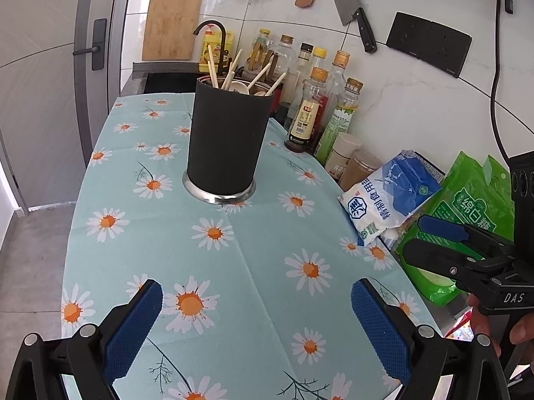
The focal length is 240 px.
(1) Do you know how wide the black cylindrical utensil holder at <228, 123> is?
Solution: 3.9 in, roughly.
(2) Depth to the black cylindrical utensil holder at <228, 123>, please.
Solution: The camera is 10.6 in from the black cylindrical utensil holder at <228, 123>.
(3) distance from the black cylindrical utensil holder at <228, 123> to the dark tap at <198, 29>?
Solution: 33.0 in or so.
